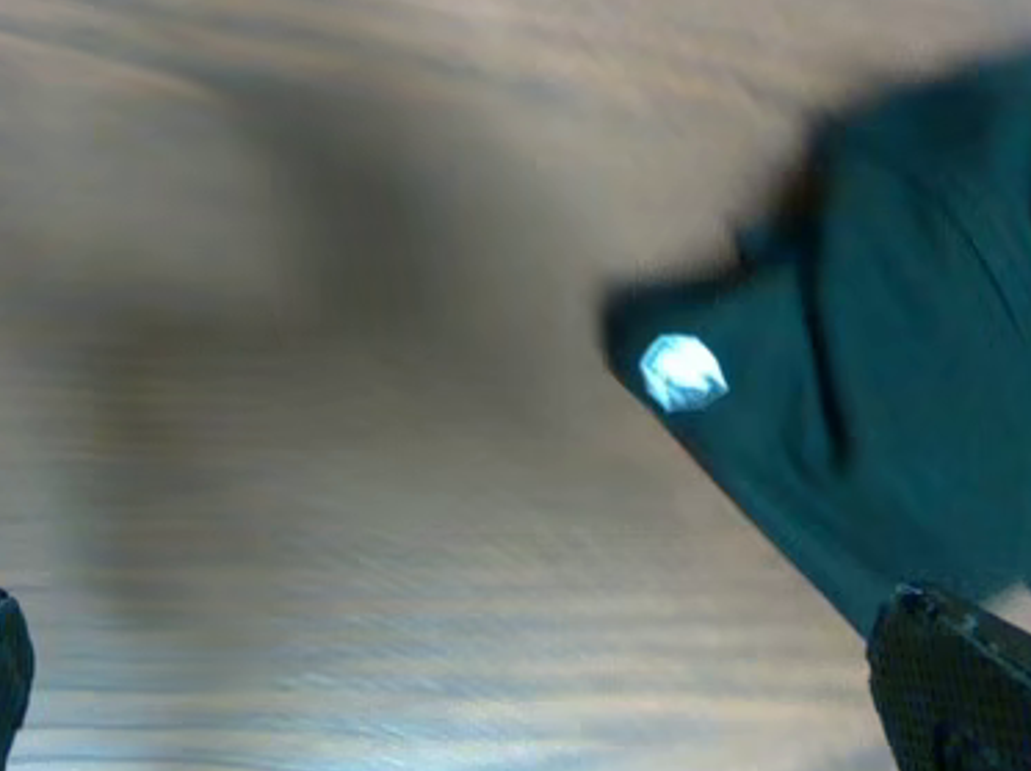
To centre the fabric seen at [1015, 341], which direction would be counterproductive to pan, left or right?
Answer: left
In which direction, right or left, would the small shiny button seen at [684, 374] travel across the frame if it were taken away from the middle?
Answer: right
